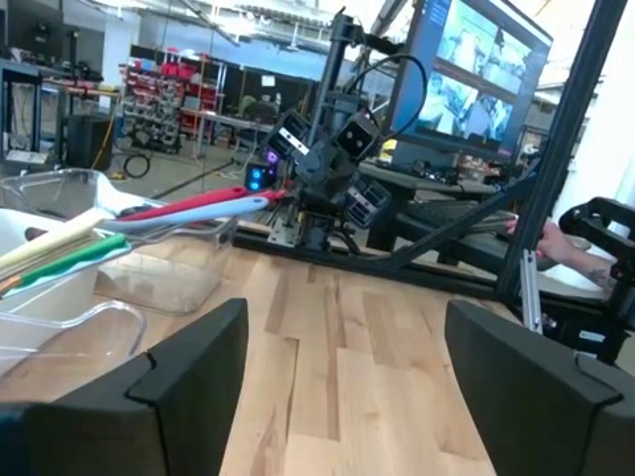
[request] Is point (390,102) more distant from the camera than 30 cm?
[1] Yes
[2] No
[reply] 1
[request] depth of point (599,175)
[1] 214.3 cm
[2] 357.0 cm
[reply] 2
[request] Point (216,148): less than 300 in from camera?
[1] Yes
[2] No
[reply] 1
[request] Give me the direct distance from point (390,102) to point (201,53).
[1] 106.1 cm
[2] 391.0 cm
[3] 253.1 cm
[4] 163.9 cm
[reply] 2
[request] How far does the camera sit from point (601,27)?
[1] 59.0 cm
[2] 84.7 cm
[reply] 1
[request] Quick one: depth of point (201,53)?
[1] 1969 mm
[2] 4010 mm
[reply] 2
